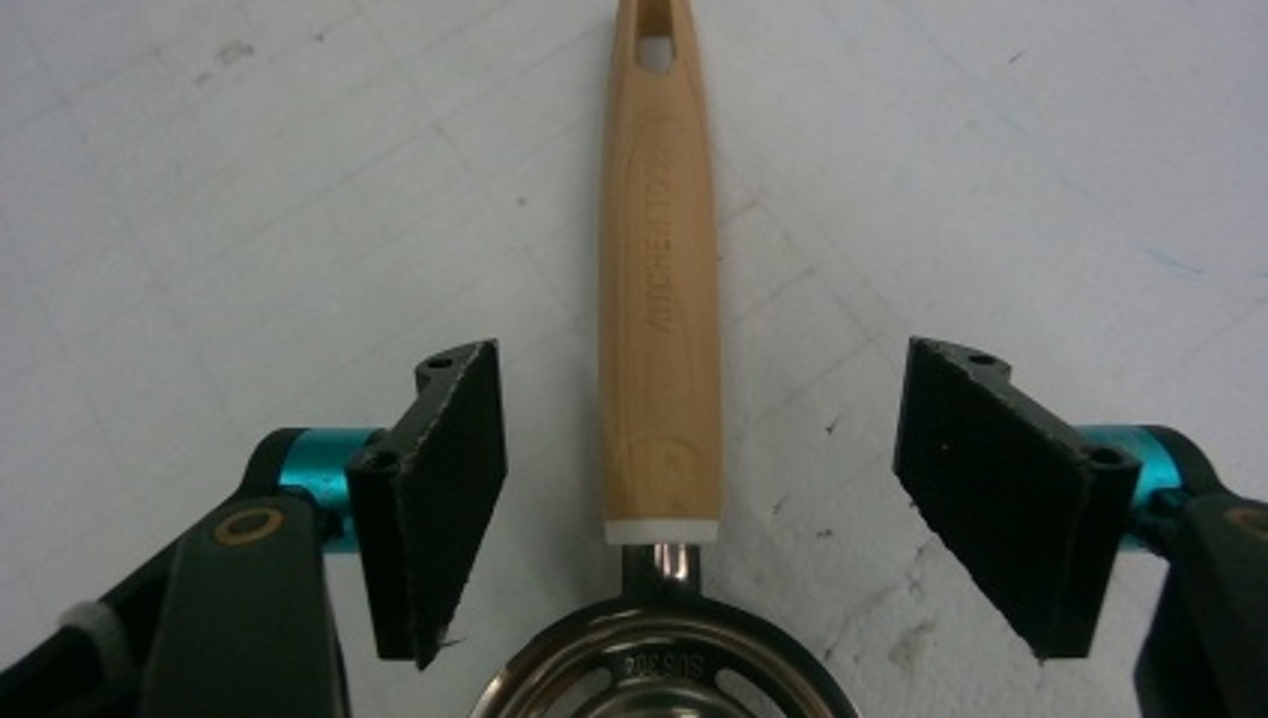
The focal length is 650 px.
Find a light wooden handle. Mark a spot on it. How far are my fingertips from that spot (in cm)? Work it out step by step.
Where the fingertips would meet: at (684, 396), depth ≈ 11.2 cm
Light wooden handle: at (659, 252), depth ≈ 12.0 cm
Forward = object depth - fingertip depth = 12.0 - 11.2 = 0.8 cm
Right of the fingertips ≈ -0.4 cm
Down from the fingertips ≈ -2.6 cm
Straight-line distance = √(forward² + right² + down²) = √(0.8² + (-0.4)² + (-2.6)²) = 2.7 cm
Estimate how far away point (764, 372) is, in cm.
13.3
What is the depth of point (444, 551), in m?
0.073
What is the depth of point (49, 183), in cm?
15.0
